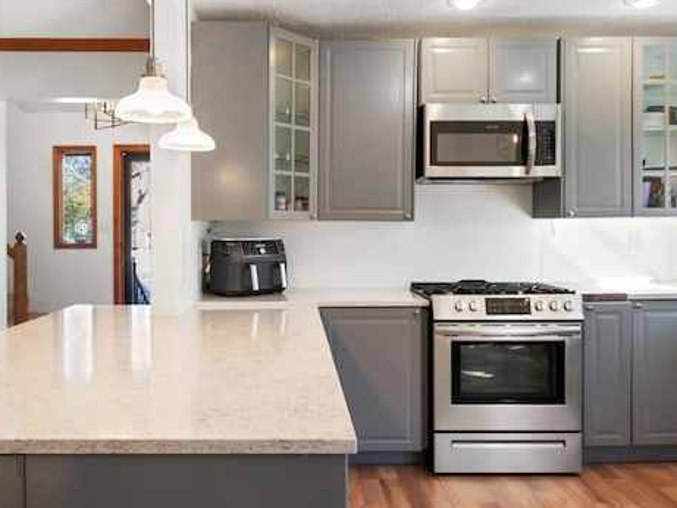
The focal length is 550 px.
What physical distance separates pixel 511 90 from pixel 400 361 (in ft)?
5.24

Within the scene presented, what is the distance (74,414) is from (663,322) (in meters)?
2.96

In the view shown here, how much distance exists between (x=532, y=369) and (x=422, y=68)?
5.56ft

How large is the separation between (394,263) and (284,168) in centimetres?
97

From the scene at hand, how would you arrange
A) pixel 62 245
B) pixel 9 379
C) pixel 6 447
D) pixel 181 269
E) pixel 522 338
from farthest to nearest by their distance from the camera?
pixel 62 245, pixel 522 338, pixel 181 269, pixel 9 379, pixel 6 447

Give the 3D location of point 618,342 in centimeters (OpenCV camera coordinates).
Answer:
(145, 46, 298)

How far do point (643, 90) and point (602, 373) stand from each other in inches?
60.9

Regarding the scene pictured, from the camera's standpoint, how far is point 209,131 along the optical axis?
9.05ft

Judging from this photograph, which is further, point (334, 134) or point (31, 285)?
point (31, 285)

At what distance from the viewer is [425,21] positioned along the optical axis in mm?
3001

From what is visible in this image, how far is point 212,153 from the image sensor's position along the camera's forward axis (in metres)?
2.76

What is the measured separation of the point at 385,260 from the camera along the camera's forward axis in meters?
3.42

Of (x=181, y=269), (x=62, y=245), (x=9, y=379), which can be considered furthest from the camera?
(x=62, y=245)

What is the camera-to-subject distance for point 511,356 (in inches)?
113

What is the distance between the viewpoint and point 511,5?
9.13 feet

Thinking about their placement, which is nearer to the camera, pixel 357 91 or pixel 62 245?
pixel 357 91

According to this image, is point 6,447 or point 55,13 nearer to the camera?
point 6,447

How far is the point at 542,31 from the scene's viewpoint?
3200mm

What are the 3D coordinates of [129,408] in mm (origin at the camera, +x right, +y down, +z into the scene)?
(-409, 304, 1054)

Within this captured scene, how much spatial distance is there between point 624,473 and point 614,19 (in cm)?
237

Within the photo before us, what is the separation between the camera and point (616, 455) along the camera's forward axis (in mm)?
3058

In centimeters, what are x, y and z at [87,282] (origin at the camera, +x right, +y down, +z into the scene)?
(-270, 31, 571)

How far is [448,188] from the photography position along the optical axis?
3.43 meters
